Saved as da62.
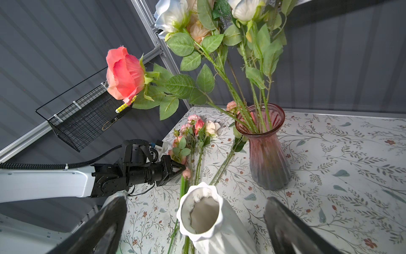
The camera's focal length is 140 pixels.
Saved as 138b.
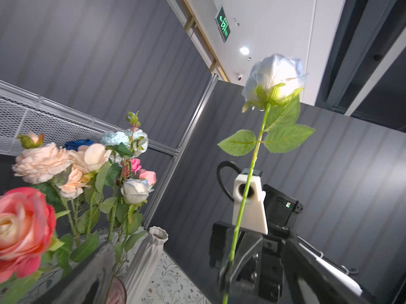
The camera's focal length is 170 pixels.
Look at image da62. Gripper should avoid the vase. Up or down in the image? Up.
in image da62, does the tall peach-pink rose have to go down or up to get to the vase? Down.
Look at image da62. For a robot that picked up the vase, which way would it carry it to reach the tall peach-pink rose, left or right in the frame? Left.
